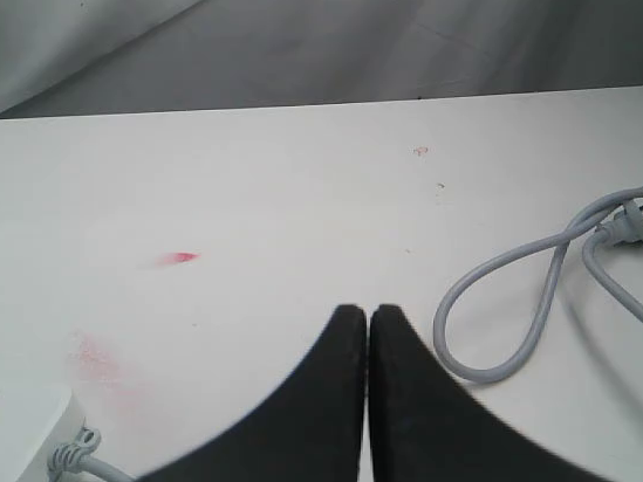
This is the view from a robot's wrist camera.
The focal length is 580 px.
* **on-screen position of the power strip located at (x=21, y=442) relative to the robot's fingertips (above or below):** below
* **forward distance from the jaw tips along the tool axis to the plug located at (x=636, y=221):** 10.6 inches
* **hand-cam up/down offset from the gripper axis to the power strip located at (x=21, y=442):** 5.1 inches down
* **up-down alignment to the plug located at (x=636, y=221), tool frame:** 2.8 inches down
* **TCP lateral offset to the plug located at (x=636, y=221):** 7.5 inches to the right
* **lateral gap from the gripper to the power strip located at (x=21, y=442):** 6.5 inches to the left
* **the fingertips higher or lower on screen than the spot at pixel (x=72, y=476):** higher
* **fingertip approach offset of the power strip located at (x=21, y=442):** 5.0 inches
